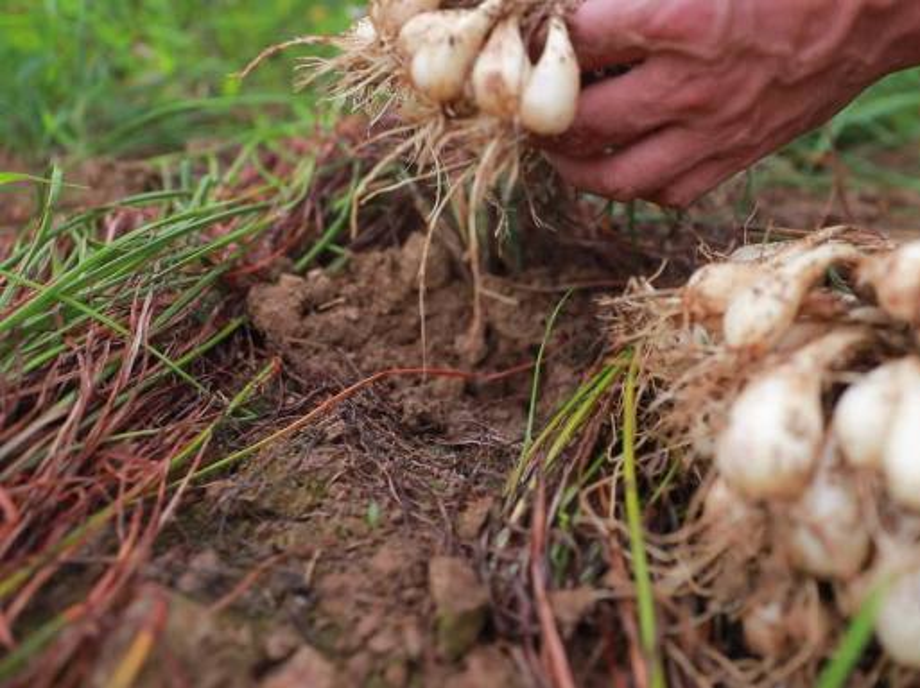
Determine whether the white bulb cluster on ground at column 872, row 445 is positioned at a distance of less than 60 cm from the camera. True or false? True
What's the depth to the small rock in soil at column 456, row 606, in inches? 17.0 in
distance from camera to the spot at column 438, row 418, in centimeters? 53.5 cm
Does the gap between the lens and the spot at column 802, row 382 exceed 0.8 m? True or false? False
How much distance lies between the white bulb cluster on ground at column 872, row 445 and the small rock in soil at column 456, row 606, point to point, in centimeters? 13.3 cm
